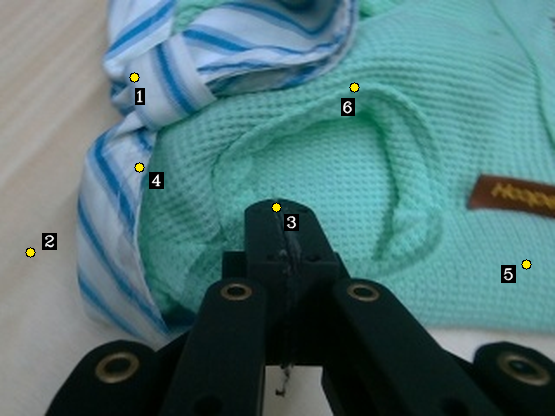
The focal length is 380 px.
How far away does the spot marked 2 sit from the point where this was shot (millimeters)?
111 mm.
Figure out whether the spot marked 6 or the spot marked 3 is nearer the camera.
The spot marked 3.
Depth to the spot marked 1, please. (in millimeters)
100 mm.
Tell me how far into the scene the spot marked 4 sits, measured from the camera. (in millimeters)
91 mm.
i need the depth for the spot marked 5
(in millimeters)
128 mm.
